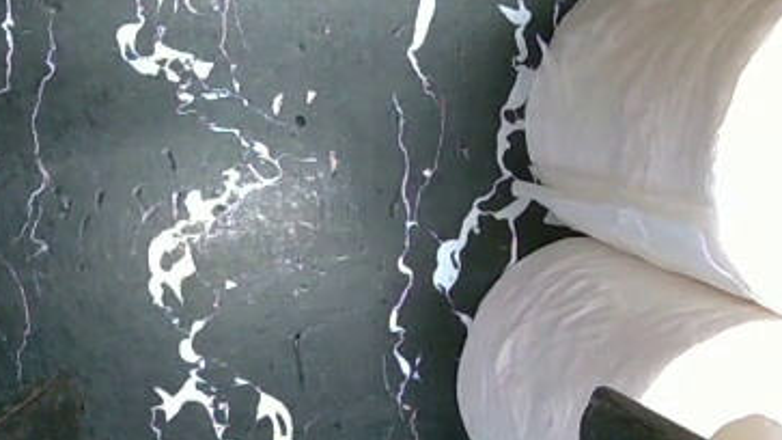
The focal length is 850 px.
Suppose a robot drags the white roll at 774,121 a little to the left. Relative to the image, is that away from the centre or toward the centre?
Answer:
toward the centre
If you crop this photo from the bottom edge upward, is the cream-wrapped roll at 578,320 the last of the two to be cut away, compared with the white roll at 774,121?
Answer:
no
Tracing a straight line with your finger from the white roll at 774,121 toward the cream-wrapped roll at 578,320, do you move left or right?
Answer:
left
In the camera's view, which direction should the gripper travel to get farther from the cream-wrapped roll at 578,320, left or right?
Answer:
left
